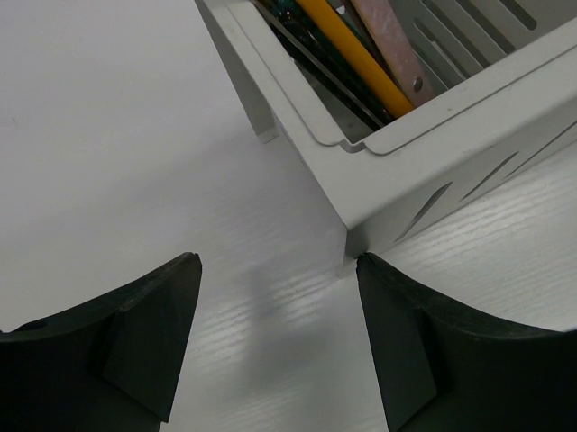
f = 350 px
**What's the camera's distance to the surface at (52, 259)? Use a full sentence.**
The camera sees the surface at (52, 259) at a depth of 0.231 metres.

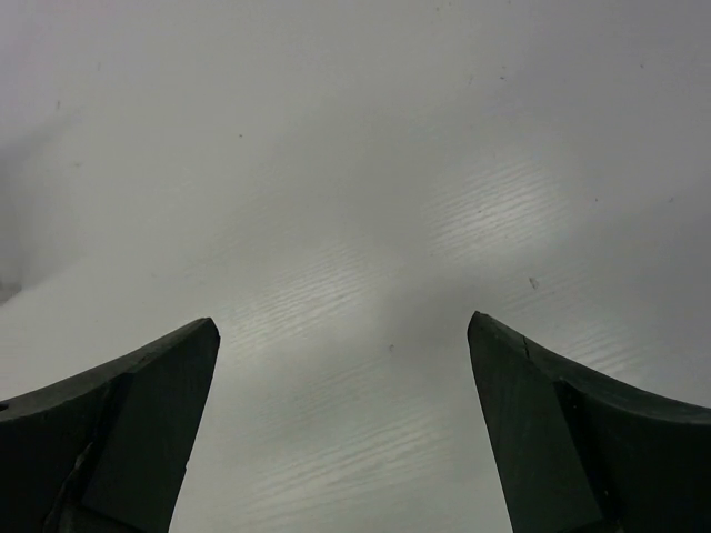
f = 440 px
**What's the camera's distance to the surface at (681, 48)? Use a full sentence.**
The camera sees the surface at (681, 48) at a depth of 0.233 metres.

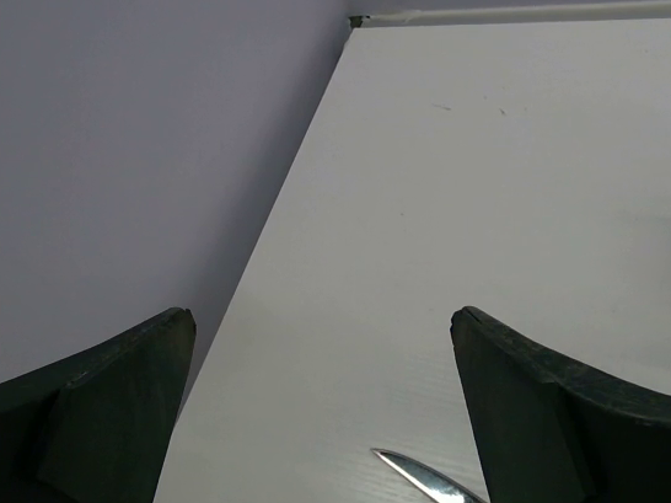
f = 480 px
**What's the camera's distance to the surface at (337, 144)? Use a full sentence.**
The camera sees the surface at (337, 144) at a depth of 0.458 metres.

